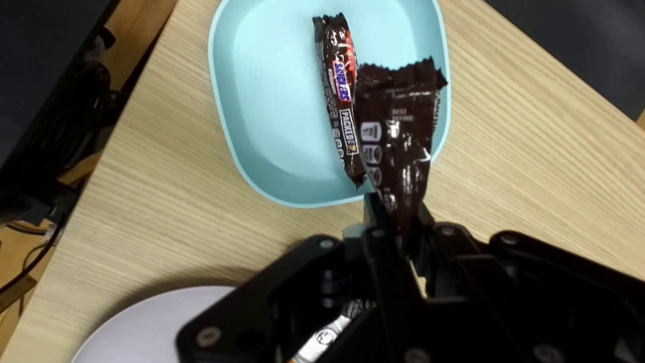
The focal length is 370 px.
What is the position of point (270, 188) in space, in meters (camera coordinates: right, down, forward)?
(-0.047, 0.009, 0.308)

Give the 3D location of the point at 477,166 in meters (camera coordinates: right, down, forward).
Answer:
(0.149, -0.011, 0.362)

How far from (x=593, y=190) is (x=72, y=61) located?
488mm

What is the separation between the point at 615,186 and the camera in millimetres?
396

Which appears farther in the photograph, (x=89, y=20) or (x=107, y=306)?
(x=107, y=306)

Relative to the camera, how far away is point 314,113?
319 millimetres

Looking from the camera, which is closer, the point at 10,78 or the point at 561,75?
the point at 10,78

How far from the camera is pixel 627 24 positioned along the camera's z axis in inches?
14.03

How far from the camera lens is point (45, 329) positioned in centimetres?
33.0

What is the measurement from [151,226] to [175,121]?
0.315 feet

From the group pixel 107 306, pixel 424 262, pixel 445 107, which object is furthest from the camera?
pixel 107 306

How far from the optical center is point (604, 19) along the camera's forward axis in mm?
351

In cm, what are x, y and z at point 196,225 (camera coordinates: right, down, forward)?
(-11.6, 4.3, 32.9)

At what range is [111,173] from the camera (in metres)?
0.31

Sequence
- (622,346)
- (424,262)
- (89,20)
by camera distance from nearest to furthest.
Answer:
(622,346)
(424,262)
(89,20)

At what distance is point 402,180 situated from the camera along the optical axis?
0.456 feet

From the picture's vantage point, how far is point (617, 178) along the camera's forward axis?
0.39 meters

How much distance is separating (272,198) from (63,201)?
187 mm

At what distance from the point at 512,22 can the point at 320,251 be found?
318 mm

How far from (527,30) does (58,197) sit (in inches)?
17.42

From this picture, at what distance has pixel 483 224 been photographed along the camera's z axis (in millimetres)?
380

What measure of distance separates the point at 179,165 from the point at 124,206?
0.06m

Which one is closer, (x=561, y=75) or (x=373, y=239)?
(x=373, y=239)
